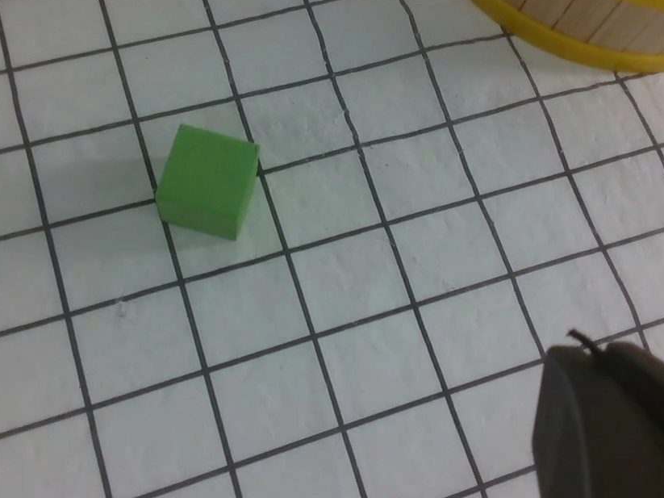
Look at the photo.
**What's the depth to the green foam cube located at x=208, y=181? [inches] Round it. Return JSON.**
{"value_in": 12}

